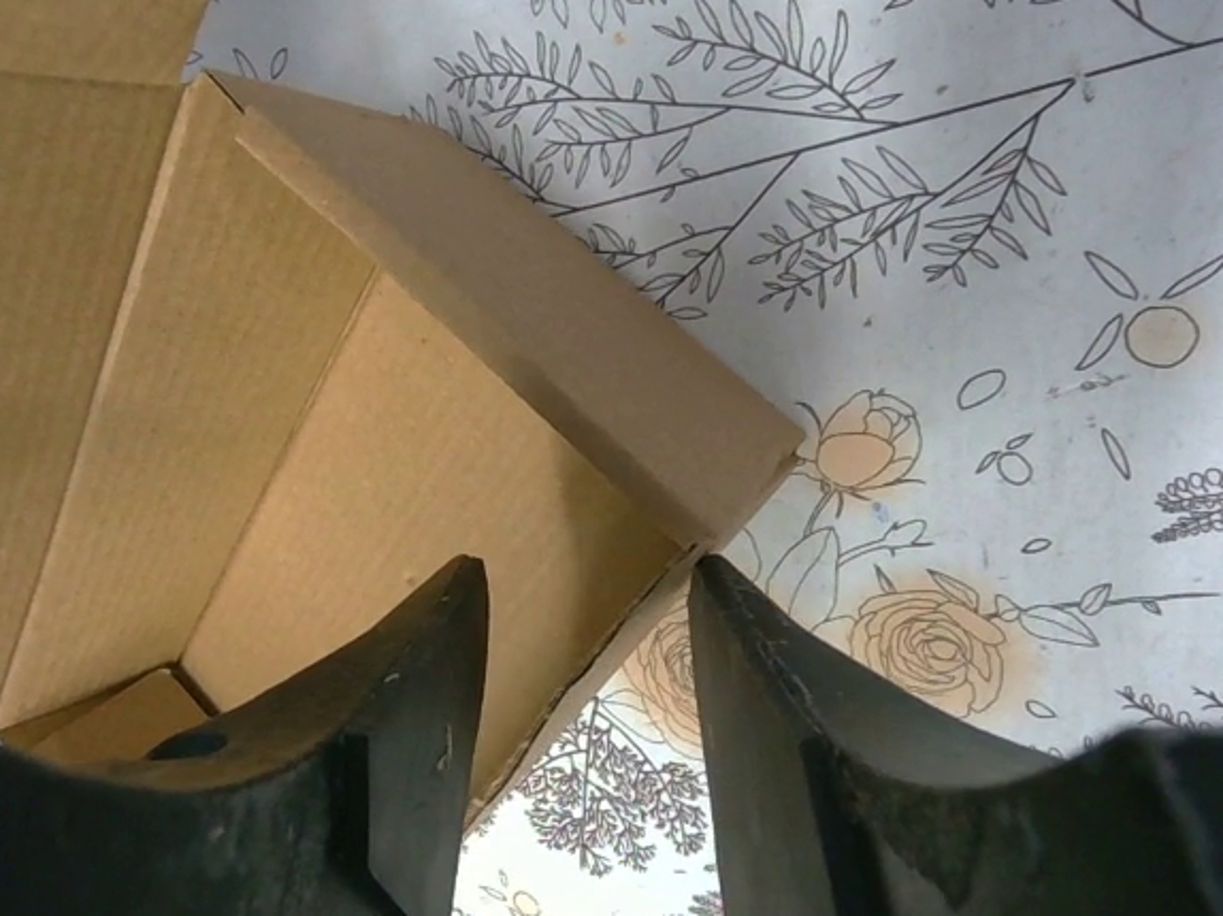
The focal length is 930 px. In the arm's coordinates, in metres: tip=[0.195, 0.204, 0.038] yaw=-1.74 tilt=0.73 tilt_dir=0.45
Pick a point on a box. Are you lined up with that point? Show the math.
Box: at (154, 356)
Going straight down, the gripper lands at: (671, 512)
Error right in the picture ≈ -0.082 m
Error up in the picture ≈ 0.032 m
Picture right, in the arm's axes = (cos(yaw), sin(yaw)) = (cos(-1.74), sin(-1.74)) = (-0.168, -0.986)
Picture up, in the arm's axes = (-sin(yaw), cos(yaw)) = (0.986, -0.168)
Move = error right × picture right + error up × picture up = -0.082 × (-0.168, -0.986) + 0.032 × (0.986, -0.168) = (0.045, 0.075) m
Goal = tip + move = (0.195, 0.204) + (0.045, 0.075) = (0.240, 0.279) m
Length of the move = √(0.045² + 0.075²) = 0.087 m
Lined up (within 0.02 m)? 0.087 ≥ 0.02, so no
